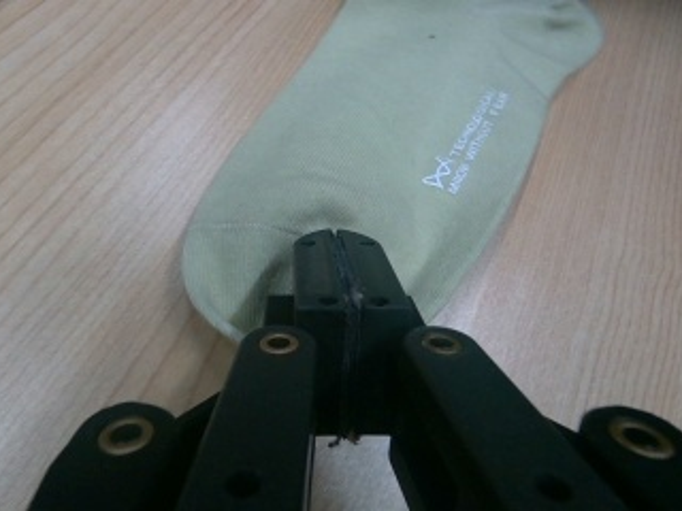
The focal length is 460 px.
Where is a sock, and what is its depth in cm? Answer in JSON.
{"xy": [384, 152], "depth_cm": 12.8}
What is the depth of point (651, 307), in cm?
12.6
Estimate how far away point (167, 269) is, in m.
0.111
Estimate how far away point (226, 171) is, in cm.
12.1
